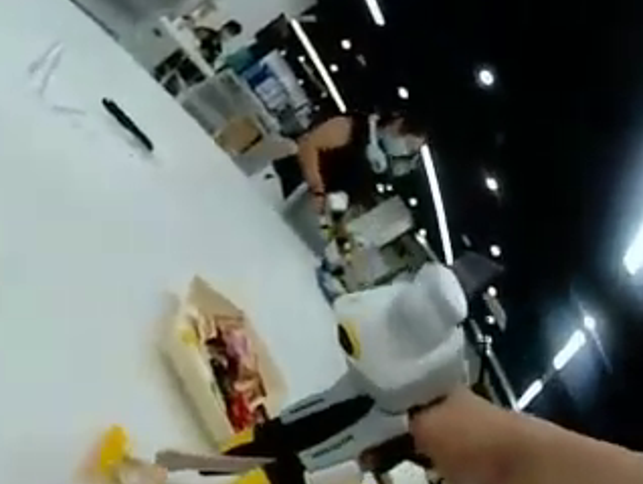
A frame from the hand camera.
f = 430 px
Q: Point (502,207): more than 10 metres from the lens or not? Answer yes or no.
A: no
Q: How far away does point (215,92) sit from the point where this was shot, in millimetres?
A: approx. 2902 millimetres
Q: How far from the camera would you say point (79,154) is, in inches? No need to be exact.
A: approx. 17 inches
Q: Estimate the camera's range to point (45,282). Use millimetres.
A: approx. 267 millimetres
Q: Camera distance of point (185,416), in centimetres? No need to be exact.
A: approx. 34 centimetres
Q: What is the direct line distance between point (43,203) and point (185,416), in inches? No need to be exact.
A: approx. 9 inches
